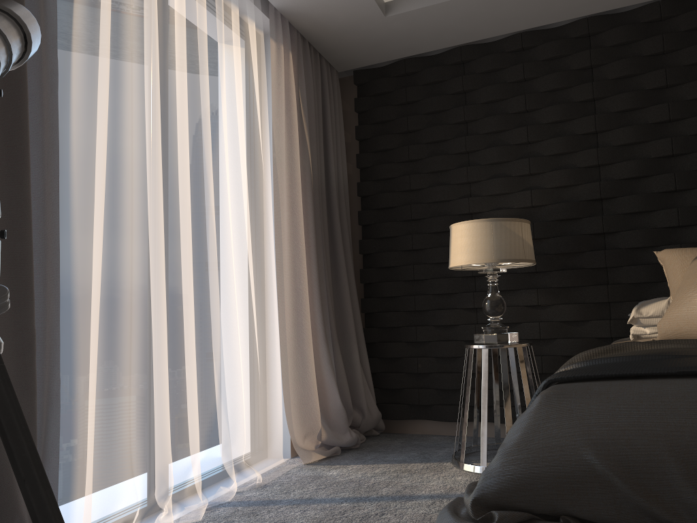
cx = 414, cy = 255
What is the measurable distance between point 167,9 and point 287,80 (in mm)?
1059

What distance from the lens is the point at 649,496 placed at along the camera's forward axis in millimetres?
1243

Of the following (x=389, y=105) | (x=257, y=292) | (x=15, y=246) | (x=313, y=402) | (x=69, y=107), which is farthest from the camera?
(x=389, y=105)

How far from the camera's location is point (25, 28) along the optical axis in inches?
42.1

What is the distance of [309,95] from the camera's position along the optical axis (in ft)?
12.1

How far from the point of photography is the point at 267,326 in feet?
10.2

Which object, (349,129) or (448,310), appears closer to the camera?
(448,310)

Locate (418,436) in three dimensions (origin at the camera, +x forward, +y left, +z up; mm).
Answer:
(3806, -24, -1152)

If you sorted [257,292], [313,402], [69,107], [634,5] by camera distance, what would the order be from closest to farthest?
[69,107]
[257,292]
[313,402]
[634,5]

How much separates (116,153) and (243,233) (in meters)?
0.85

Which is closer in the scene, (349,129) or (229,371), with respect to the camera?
(229,371)

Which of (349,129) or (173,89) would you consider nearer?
(173,89)

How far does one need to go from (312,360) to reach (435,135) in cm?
165

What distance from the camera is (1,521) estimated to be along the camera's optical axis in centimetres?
134

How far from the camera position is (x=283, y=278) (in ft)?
10.6

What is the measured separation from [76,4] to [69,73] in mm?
258

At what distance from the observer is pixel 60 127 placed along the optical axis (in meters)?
1.88

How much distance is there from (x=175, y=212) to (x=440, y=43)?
7.21ft

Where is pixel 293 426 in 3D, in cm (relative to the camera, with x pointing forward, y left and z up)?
(322, 65, -92)

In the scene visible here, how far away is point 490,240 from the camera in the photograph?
118 inches

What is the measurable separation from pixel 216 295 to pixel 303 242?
0.85m

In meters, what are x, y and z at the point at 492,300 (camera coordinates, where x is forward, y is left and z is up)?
(3.13, -0.41, -0.24)

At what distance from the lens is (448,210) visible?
3.86 metres
